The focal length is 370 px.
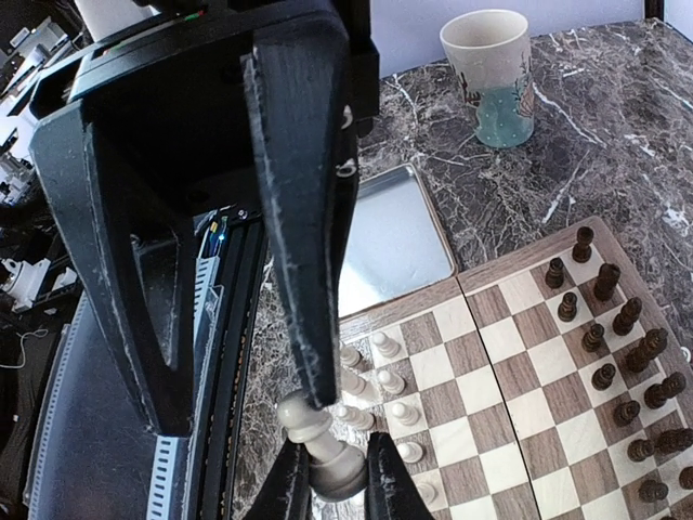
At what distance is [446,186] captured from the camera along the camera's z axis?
39.4cm

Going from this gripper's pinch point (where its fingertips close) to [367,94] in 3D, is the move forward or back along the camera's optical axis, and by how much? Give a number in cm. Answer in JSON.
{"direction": "forward", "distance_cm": 2.0}

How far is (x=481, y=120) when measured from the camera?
1.198 feet

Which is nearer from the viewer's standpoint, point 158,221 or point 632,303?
point 158,221

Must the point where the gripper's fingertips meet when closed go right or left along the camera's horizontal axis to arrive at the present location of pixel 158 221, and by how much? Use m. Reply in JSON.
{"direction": "left", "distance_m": 0.054}

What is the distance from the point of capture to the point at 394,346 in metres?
0.289

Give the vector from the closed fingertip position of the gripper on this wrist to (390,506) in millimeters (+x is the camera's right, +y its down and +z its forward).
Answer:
(10, -5, -34)

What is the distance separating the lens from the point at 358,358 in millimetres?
304

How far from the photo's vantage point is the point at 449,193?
387mm

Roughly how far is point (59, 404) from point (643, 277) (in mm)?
846

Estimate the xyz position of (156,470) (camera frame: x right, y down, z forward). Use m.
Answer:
(-0.211, 0.245, 0.352)

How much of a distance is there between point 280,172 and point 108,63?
0.057 meters

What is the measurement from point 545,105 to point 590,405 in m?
0.362

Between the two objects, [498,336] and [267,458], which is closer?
[498,336]

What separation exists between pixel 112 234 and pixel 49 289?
96.8 cm

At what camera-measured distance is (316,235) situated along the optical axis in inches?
2.66

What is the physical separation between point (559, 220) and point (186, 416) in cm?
34.9

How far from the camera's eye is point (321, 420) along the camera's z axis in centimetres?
7.9

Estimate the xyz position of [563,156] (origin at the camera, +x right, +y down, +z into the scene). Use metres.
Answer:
(0.248, -0.114, 0.343)

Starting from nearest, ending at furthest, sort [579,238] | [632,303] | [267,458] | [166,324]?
[166,324], [632,303], [579,238], [267,458]

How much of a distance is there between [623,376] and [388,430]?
0.181 meters

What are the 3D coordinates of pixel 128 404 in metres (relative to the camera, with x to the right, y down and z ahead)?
(-0.284, 0.196, 0.427)

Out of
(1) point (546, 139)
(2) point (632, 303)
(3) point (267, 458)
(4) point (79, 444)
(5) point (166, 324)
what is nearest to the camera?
(5) point (166, 324)

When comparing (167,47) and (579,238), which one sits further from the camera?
(579,238)

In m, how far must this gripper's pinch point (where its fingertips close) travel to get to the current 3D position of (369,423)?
0.189

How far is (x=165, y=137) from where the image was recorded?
91 millimetres

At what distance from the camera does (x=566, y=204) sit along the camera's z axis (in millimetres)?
315
